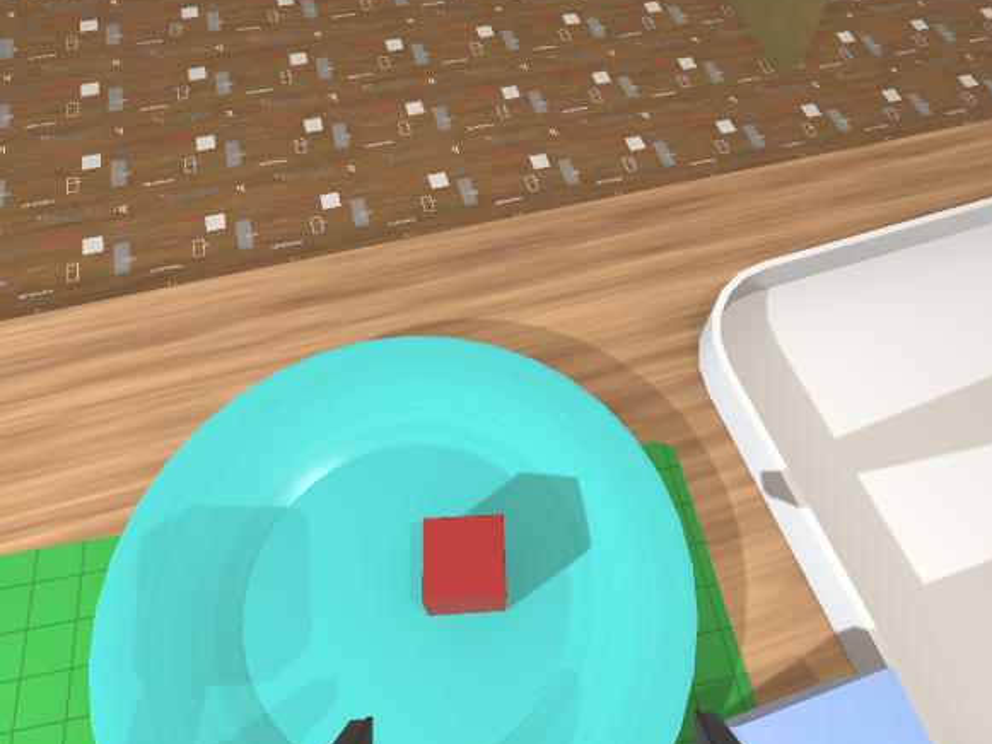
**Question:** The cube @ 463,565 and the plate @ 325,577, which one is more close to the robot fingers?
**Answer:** cube

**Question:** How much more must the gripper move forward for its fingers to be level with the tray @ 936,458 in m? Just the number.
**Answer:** 0.139

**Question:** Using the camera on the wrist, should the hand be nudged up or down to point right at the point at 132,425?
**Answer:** up

